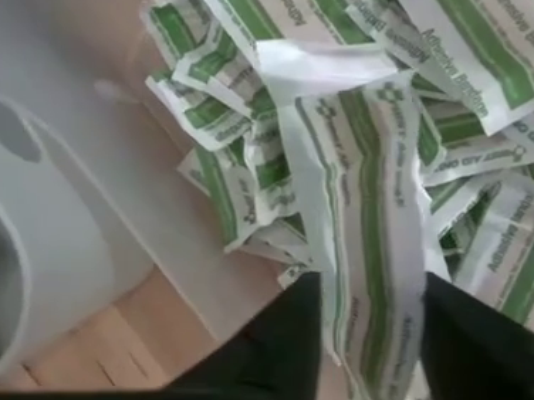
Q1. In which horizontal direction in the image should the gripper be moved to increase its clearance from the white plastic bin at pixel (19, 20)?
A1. right

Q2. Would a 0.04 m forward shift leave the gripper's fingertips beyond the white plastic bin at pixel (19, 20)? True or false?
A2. False.

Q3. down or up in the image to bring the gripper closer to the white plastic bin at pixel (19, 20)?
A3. up

